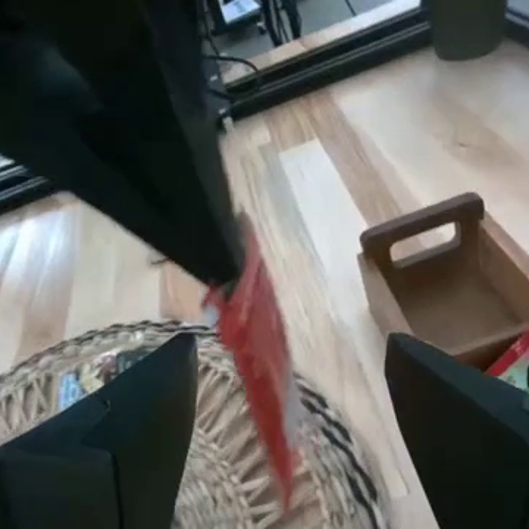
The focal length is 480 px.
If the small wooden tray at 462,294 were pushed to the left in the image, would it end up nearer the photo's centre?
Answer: Yes.
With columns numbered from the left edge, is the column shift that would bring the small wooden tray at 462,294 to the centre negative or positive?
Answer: Negative.
